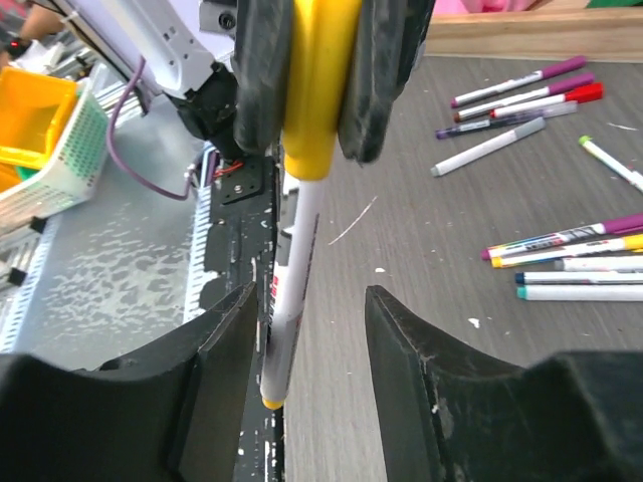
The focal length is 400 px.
(1) How far is the purple pen cap at <575, 62> from where the fingertips are? In inches, please. No need to be exact.
Solution: around 18 inches
